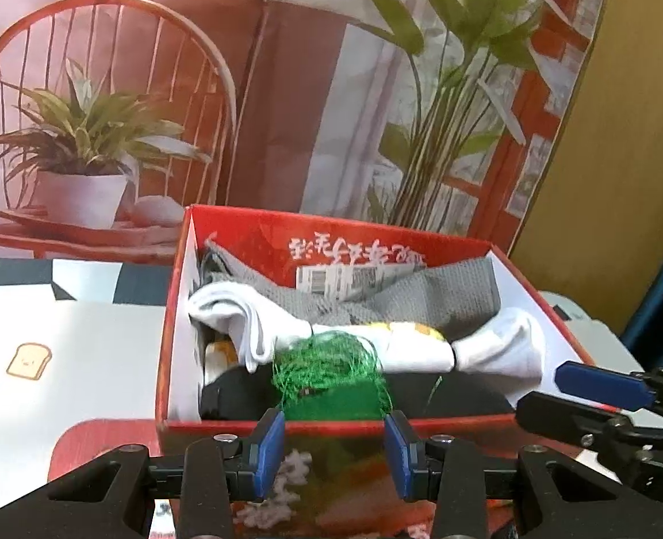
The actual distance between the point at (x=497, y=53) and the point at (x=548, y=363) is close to 46.4 centimeters.
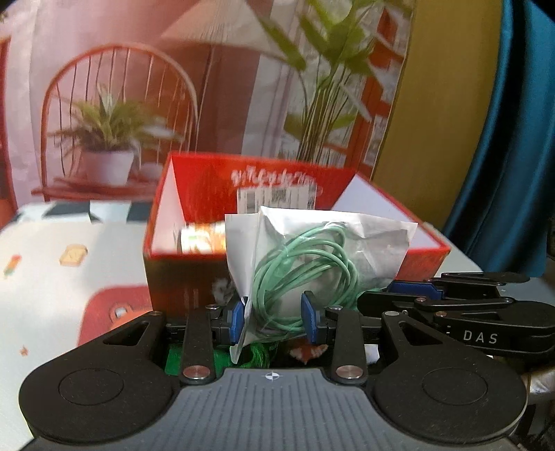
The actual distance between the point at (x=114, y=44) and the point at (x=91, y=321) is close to 53.4 centimeters.
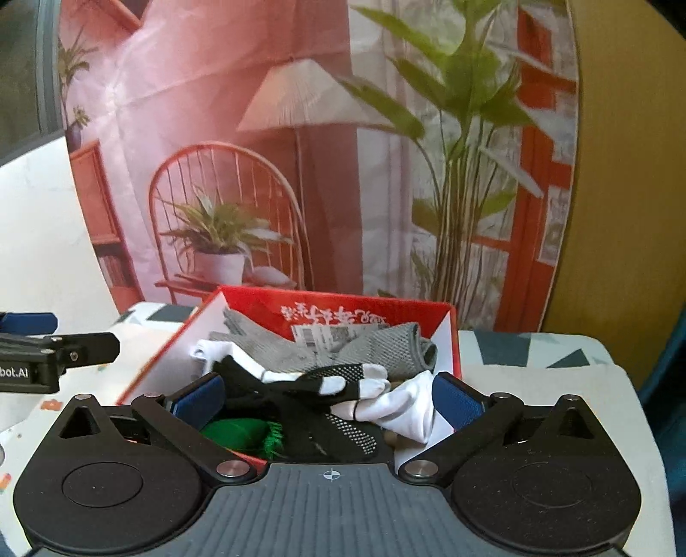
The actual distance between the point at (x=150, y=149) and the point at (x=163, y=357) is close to 53.6 centimeters.
